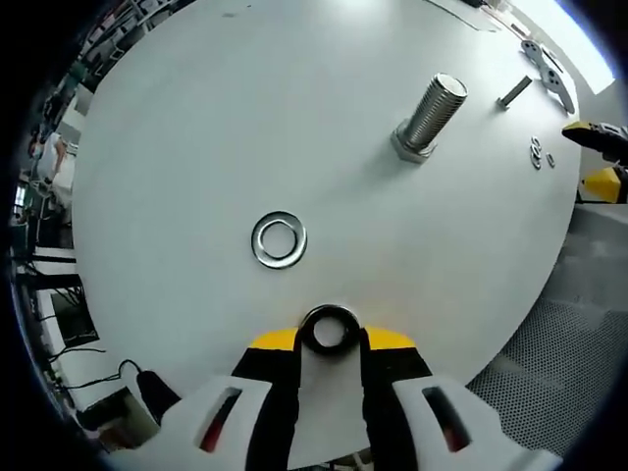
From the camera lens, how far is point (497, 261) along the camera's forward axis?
125mm

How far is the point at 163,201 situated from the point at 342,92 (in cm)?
17.5

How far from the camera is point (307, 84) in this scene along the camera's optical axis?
0.139 metres

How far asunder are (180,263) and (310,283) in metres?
0.104

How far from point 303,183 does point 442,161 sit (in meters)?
0.104

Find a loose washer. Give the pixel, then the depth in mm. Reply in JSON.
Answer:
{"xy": [279, 239], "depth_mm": 129}

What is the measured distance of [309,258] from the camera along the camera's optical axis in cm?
12.8

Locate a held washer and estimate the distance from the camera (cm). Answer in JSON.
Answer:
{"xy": [329, 329], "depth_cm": 12.4}

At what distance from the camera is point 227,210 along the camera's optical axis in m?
0.131

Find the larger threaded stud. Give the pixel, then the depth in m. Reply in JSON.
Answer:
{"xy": [432, 116], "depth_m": 0.086}

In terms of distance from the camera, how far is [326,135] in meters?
0.134

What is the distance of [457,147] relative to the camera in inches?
5.21

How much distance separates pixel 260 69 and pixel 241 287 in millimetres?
196

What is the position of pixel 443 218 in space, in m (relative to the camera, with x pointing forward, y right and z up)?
(0.128, 0.080, 0.014)

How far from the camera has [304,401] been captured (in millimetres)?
120

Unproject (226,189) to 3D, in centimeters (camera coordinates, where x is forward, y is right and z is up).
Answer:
(13.3, -7.3, 3.5)

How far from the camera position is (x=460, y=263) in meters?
0.125
